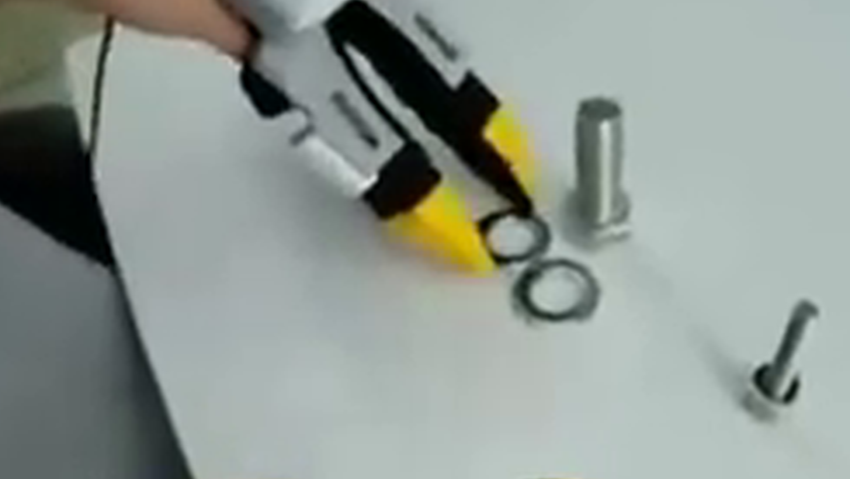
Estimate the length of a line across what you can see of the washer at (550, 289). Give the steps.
Physical size ~ 3.7 cm
Endpoints: (511, 289), (598, 289)
Apparent size = 598 - 511 = 87 px
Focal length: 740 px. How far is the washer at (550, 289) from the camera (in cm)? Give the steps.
Distance from the camera = focal length * physical size / apparent size = 740 * 3.7 / 87 = 31.5 cm
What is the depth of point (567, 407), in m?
0.26
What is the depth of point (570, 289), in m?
0.30
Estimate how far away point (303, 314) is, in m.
0.32
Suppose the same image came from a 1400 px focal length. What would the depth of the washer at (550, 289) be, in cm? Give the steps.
Distance from the camera = focal length * physical size / apparent size = 1400 * 3.7 / 87 = 59.5 cm
